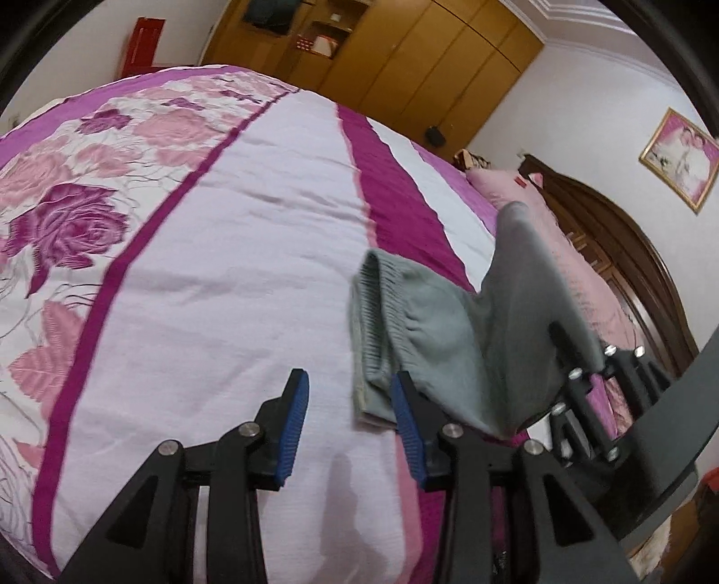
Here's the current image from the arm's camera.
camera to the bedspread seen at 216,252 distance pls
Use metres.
Approx. 0.189m.
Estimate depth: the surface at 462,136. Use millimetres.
Approx. 2311mm.
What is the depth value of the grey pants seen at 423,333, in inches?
Approx. 8.6in.
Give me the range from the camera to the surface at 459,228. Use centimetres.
Approx. 54.7cm.
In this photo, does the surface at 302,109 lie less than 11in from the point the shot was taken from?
Nope.
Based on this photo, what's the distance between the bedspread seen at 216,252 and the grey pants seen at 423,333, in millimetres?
Approx. 174mm.
